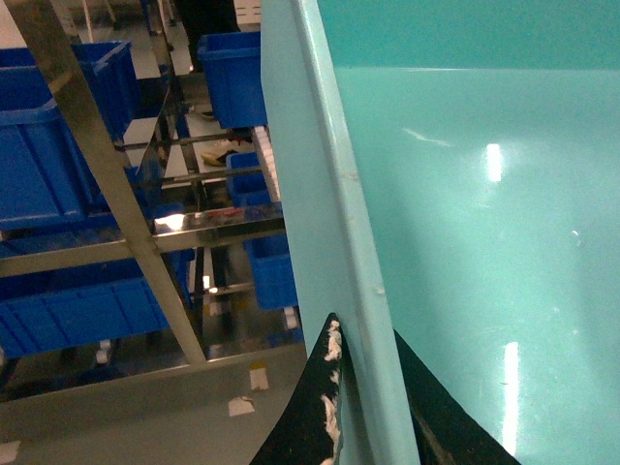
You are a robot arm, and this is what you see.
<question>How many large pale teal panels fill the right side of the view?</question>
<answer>Just one</answer>
<question>Is pixel <554, 176> at less than 0.084m from the camera?</question>
<answer>No.</answer>
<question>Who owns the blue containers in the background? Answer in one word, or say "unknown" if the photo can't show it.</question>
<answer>Unknown</answer>
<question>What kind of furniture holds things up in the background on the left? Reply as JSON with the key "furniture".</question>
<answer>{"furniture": "metal shelving rack"}</answer>
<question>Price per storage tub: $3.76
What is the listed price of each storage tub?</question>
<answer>$3.76 per tub</answer>
<question>Depth of the bins at <43, 146> from the viewer, in m? Just the number.</question>
<answer>0.503</answer>
